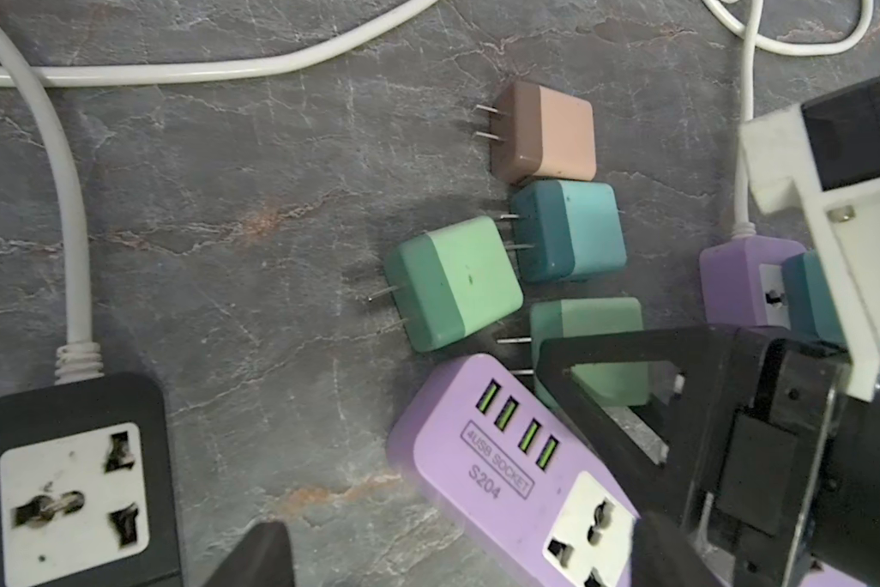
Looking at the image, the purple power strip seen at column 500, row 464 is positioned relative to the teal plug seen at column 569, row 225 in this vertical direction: down.
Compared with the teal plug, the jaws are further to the left in the image.
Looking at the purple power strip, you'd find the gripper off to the left in this shot.
